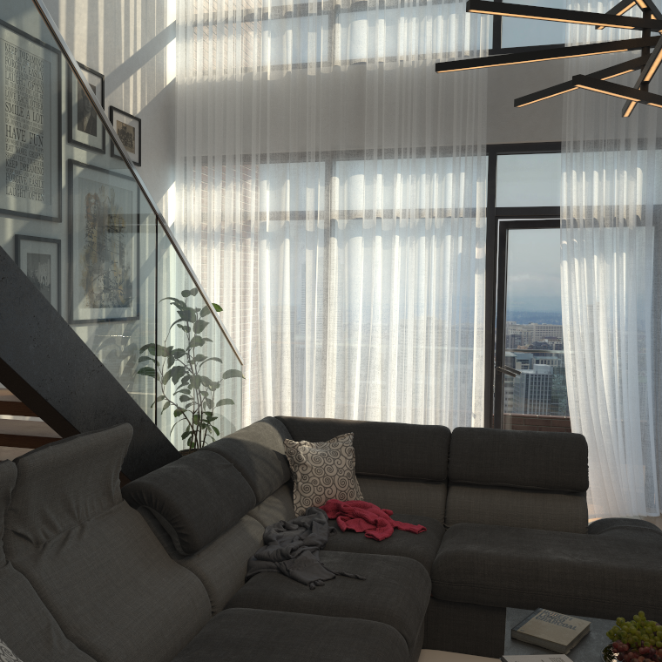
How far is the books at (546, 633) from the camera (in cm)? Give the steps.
Edges: (511, 637), (590, 623)
True size ~ 25.8 cm
Apparent size = sqrt((590 - 511)**2 + (637 - 623)**2) = 80 px
Focal length ~ 770 px
Depth = focal length * true size / apparent size = 770 * 25.8 / 80 = 248.3 cm
